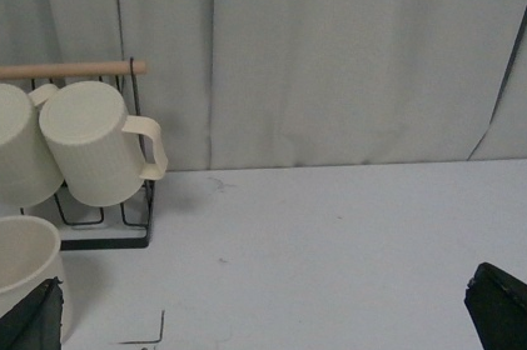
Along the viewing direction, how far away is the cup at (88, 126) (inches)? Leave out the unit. 16.5
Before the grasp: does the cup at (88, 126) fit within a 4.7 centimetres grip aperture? No
